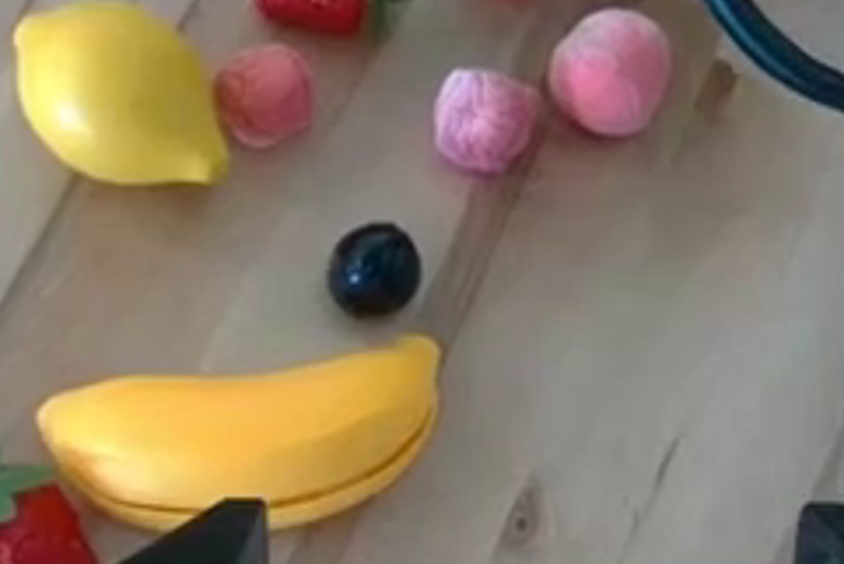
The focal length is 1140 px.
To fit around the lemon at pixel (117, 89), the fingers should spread 0.045 m.
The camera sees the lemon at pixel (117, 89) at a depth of 0.273 m.
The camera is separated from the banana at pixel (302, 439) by 0.255 m.
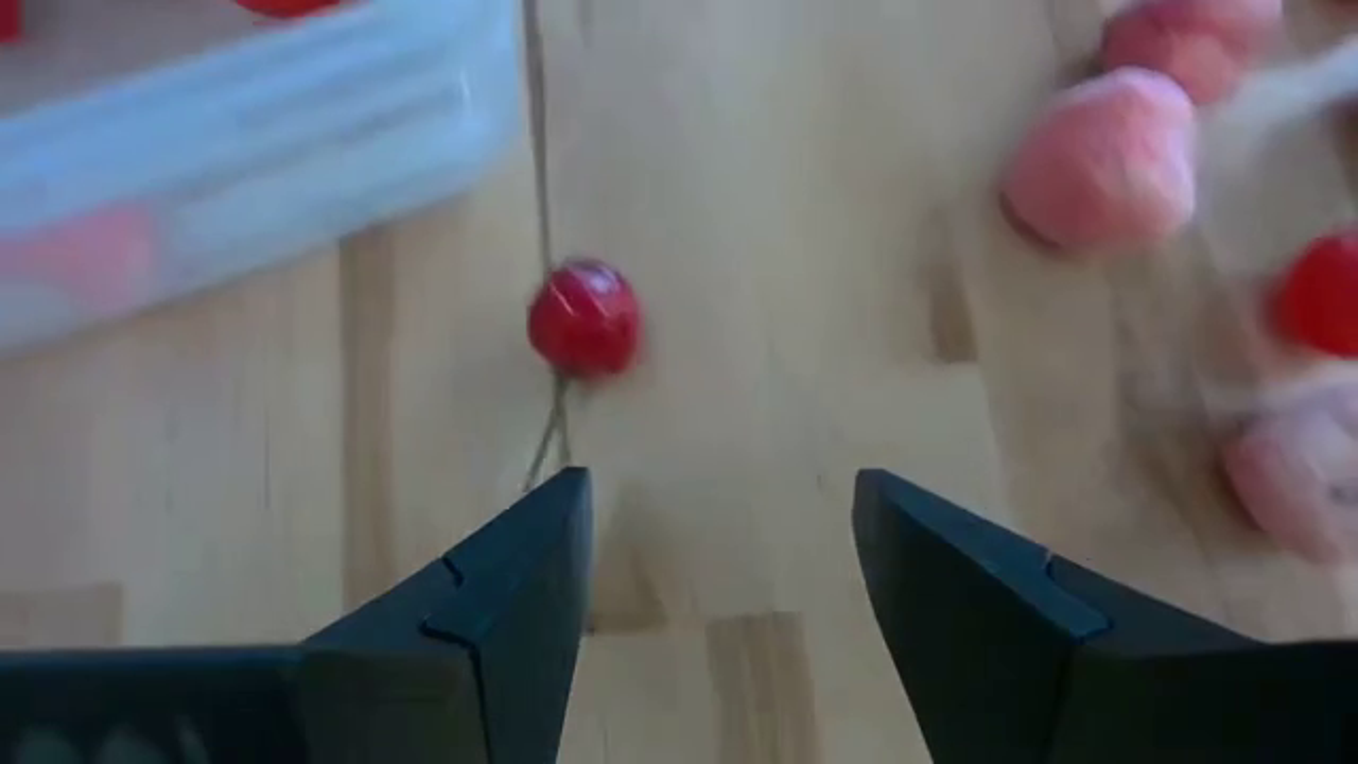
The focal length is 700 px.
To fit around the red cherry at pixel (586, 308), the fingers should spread 0.021 m.
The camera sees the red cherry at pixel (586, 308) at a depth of 0.124 m.
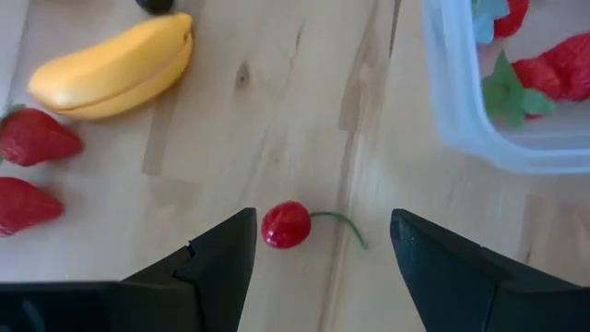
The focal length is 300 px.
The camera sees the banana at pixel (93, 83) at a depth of 0.150 m.
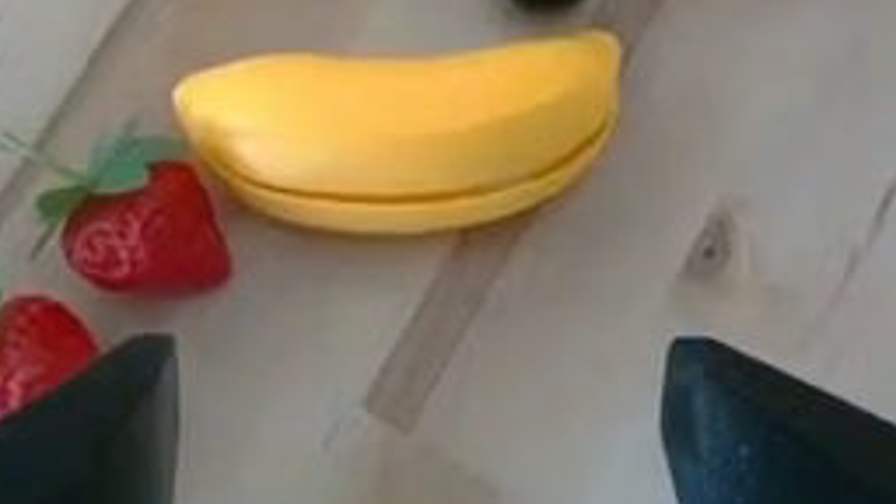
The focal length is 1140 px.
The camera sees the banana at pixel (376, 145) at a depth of 0.223 m.
